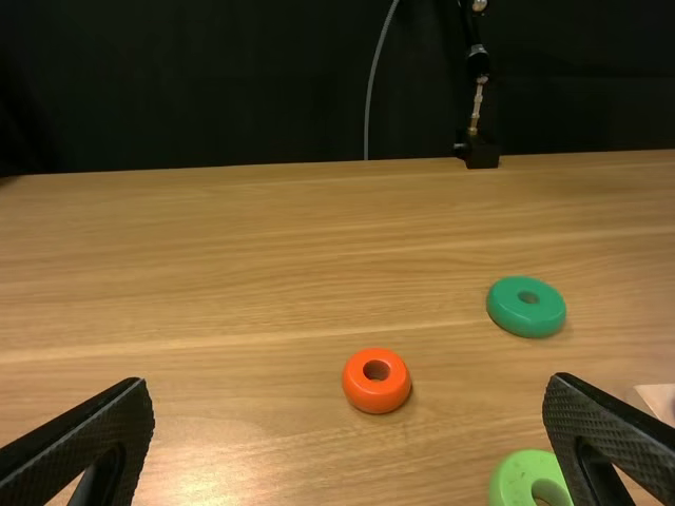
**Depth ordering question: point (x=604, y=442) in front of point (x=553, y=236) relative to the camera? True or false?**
true

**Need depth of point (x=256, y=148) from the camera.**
approx. 68.6 cm

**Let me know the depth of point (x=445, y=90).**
approx. 66.4 cm

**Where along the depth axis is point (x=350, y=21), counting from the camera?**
approx. 60.1 cm

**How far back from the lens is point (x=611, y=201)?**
approx. 50.2 cm

